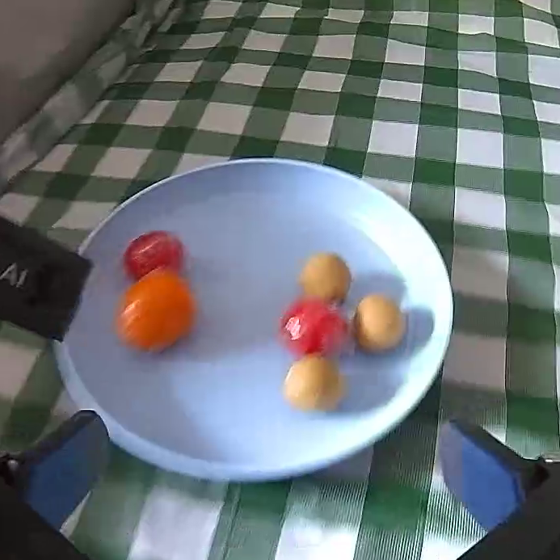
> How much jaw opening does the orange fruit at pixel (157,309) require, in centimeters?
~4.3 cm
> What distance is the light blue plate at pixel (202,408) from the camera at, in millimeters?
~280 mm
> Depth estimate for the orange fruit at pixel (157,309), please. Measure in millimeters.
~290 mm
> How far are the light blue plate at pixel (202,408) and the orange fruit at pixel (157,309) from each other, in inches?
~2.1 in
